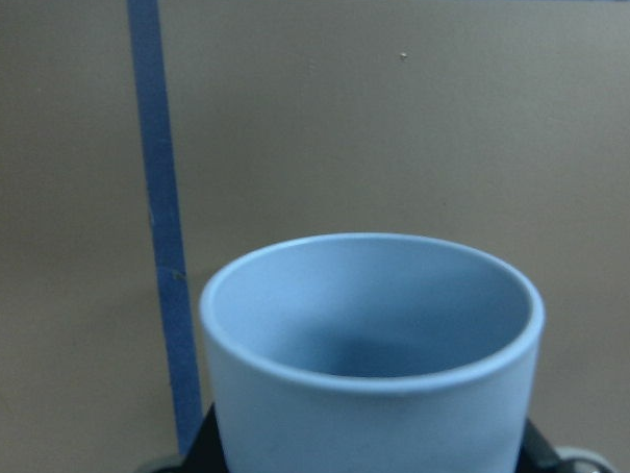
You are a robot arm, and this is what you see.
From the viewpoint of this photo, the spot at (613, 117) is 20.3cm away.
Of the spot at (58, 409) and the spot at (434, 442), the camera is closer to the spot at (434, 442).
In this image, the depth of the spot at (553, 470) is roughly 10.4cm.
